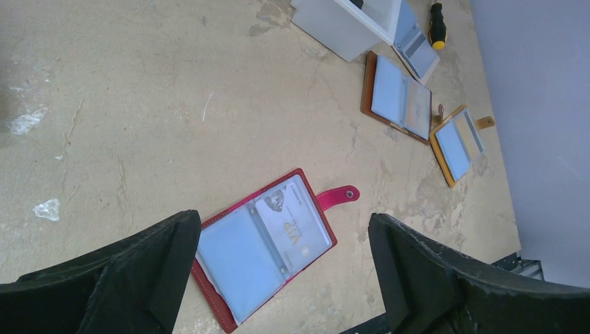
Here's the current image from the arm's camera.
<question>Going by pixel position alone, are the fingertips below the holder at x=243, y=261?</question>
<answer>no</answer>
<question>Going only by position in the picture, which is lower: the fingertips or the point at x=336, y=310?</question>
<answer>the point at x=336, y=310</answer>
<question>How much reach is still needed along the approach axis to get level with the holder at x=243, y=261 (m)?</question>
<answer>0.049</answer>
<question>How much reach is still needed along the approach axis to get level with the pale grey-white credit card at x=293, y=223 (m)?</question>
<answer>0.097</answer>
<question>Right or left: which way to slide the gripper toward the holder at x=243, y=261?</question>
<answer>left</answer>
